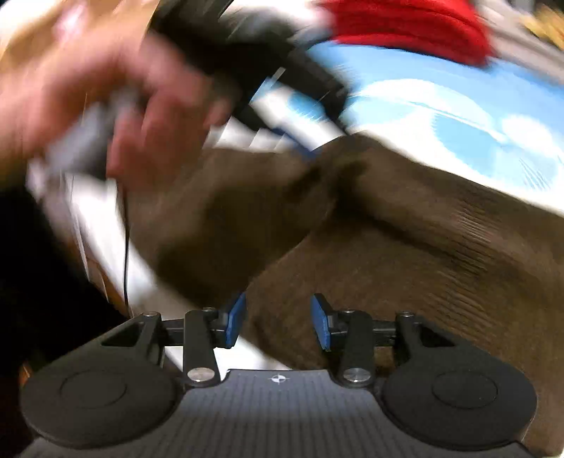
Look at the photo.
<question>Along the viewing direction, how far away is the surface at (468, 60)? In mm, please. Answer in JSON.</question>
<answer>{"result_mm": 515}</answer>
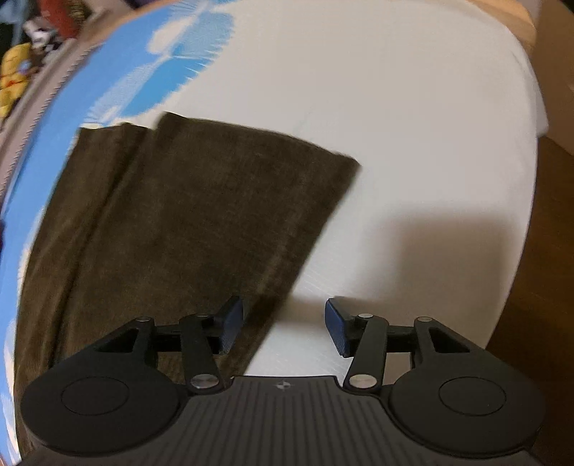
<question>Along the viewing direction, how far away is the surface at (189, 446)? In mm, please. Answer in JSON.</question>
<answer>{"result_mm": 36}</answer>
